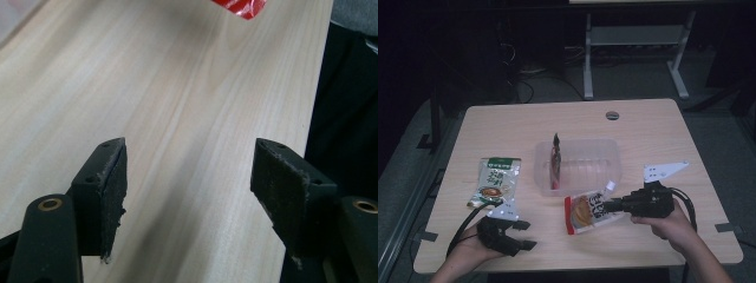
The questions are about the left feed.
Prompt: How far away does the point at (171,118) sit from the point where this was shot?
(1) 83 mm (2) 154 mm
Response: (2) 154 mm

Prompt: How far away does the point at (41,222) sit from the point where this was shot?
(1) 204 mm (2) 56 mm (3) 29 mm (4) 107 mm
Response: (2) 56 mm

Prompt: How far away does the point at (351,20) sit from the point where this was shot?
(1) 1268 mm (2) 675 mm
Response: (1) 1268 mm

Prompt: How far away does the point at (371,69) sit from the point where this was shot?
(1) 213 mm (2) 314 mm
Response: (2) 314 mm

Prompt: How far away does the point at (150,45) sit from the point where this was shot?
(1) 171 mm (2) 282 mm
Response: (1) 171 mm

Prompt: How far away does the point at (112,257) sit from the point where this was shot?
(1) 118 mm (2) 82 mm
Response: (1) 118 mm

